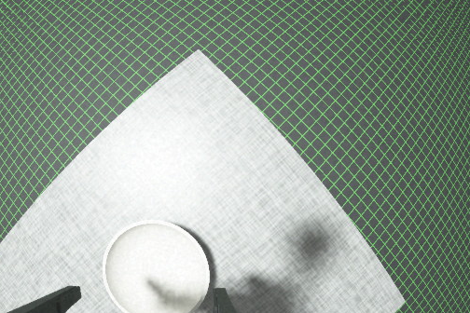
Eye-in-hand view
> From the fingertips, how far forward (along the gripper axis) is the bowl located at (156, 272)? A rough figure will do. Don't use digits.
One hundred millimetres
> tell me up or down in the wrist image to point at the point at (250, 131)
Up
> Tell me the along-axis distance from the gripper's tips to the point at (250, 131). A rough figure will do. Don't use digits.
One hundred three millimetres
